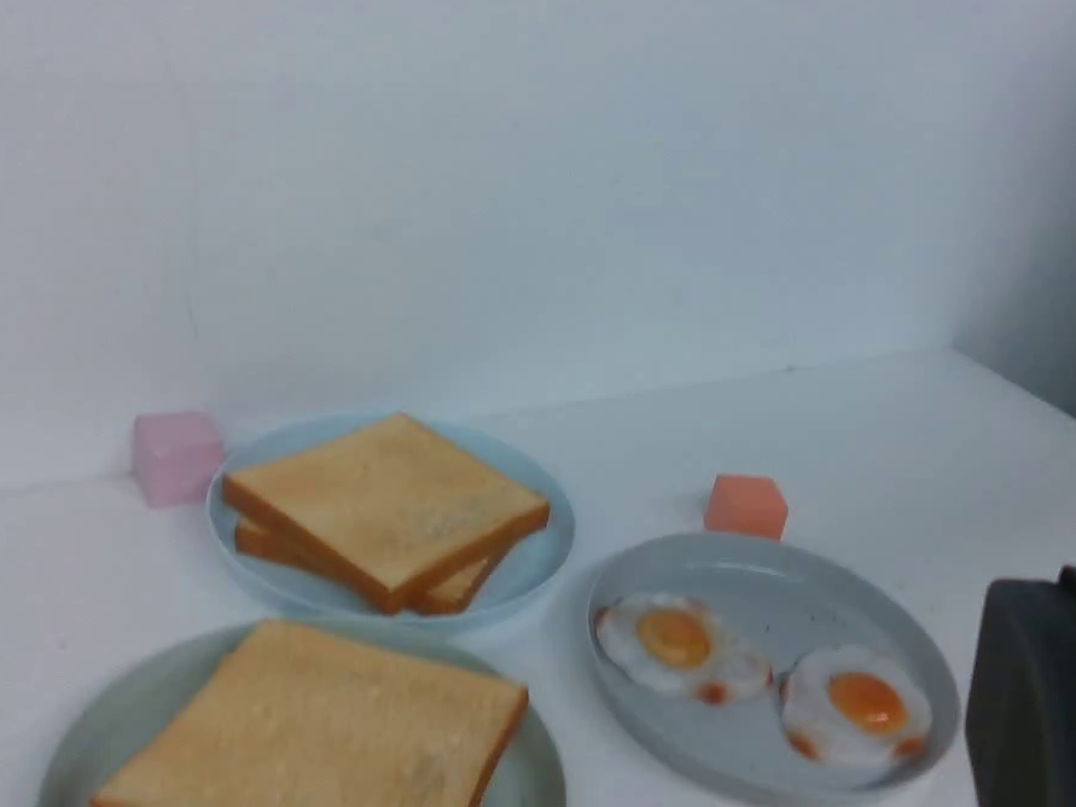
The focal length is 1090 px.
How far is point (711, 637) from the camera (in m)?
0.556
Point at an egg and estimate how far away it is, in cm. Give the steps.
Position in the image: (664, 636)
Endpoints: (620, 599), (735, 700)
Apparent size = √((735 − 620)² + (700 − 599)²) = 153 px
Physical size ≈ 7.8 cm
Depth = focal length × physical size / apparent size = 1090 × 7.8 / 153 = 55.6 cm
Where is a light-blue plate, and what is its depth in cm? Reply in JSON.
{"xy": [289, 587], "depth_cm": 52.2}
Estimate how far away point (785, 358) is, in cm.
87.6
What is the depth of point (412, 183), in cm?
59.9
